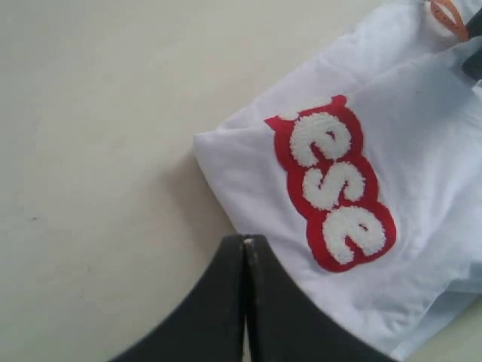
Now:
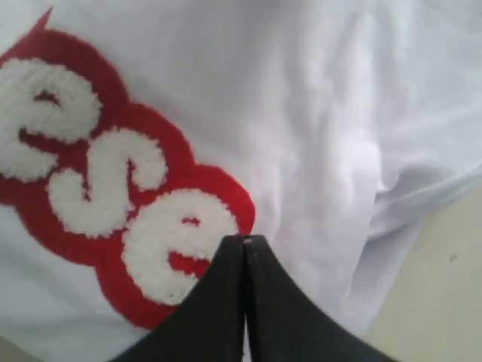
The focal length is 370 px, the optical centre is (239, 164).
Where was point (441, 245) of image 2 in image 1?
[442, 351]
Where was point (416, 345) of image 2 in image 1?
out of view
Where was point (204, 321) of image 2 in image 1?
on the gripper
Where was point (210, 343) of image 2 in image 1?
on the gripper
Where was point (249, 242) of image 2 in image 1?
on the gripper
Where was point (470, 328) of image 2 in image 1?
out of view
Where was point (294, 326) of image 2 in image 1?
on the gripper
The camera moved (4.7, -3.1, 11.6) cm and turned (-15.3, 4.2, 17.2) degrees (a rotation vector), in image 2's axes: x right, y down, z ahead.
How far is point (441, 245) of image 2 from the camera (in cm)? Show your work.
Same point in image 1: (442, 351)
Lens distortion: small
Corrected for the turn = (442, 351) rotated by (15.3, -4.2, -17.2) degrees = (423, 181)
Parallax in y = 181 - 245 = -64 px
Pixels from centre = 181 - 164 = 17 px
Depth = (focal length * move down - pixels from centre * move ahead) / parallax = (370 * (-3.1) - 17 * 11.6) / (-64) = (-1147 - 197.2) / (-64) = -1344.2 / (-64) = 21.0 cm
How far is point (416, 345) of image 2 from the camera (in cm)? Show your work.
Same point in image 1: out of view, so can't triangulate
Depth by eye ~ 20.4 cm
